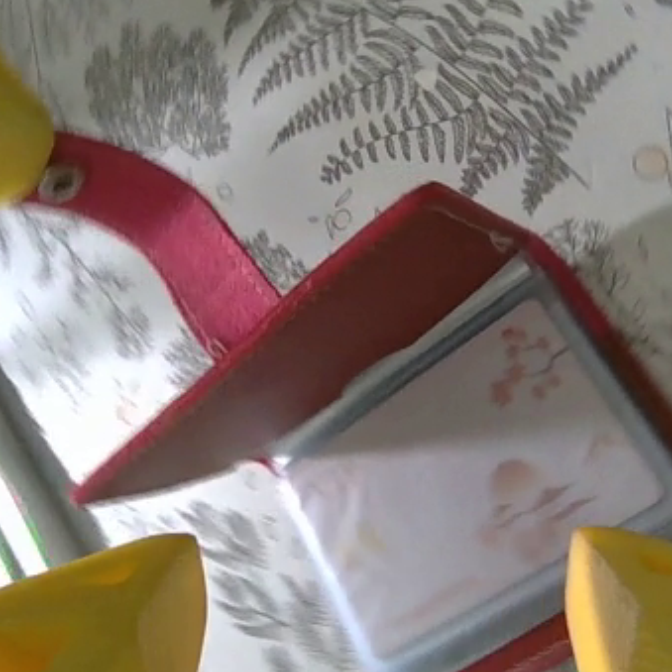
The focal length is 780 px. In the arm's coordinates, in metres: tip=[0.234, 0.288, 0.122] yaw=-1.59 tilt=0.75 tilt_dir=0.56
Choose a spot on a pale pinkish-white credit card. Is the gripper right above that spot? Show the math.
Pale pinkish-white credit card: pixel (500, 482)
Going straight down, the gripper lands at: (575, 484)
Gap right in the image ≈ -0.018 m
Gap up in the image ≈ 0.000 m
Image right, in the arm's axes = (cos(yaw), sin(yaw)) = (cos(-1.59), sin(-1.59)) = (-0.019, -1.000)
Image up, in the arm's axes = (-sin(yaw), cos(yaw)) = (1.000, -0.019)
Move = gap right × image right + gap up × image up = -0.018 × (-0.019, -1.000) + 0.000 × (1.000, -0.019) = (0.000, 0.018) m
Target = tip + move = (0.234, 0.288) + (0.000, 0.018) = (0.234, 0.306) m
Length of the move = √(0.000² + 0.018²) = 0.018 m
Lined up (within 0.02 m)? 0.018 < 0.02, so yes
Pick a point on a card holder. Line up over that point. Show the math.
Card holder: pixel (332, 334)
Going straight down, the gripper lands at: (575, 484)
Gap right in the image ≈ -0.038 m
Gap up in the image ≈ 0.033 m
Image right, in the arm's axes = (cos(yaw), sin(yaw)) = (cos(-1.59), sin(-1.59)) = (-0.019, -1.000)
Image up, in the arm's axes = (-sin(yaw), cos(yaw)) = (1.000, -0.019)
Move = gap right × image right + gap up × image up = -0.038 × (-0.019, -1.000) + 0.033 × (1.000, -0.019) = (0.034, 0.037) m
Target = tip + move = (0.234, 0.288) + (0.034, 0.037) = (0.268, 0.325) m
Length of the move = √(0.034² + 0.037²) = 0.050 m
Lined up to begin with (within 0.02 m)? 0.050 ≥ 0.02, so no
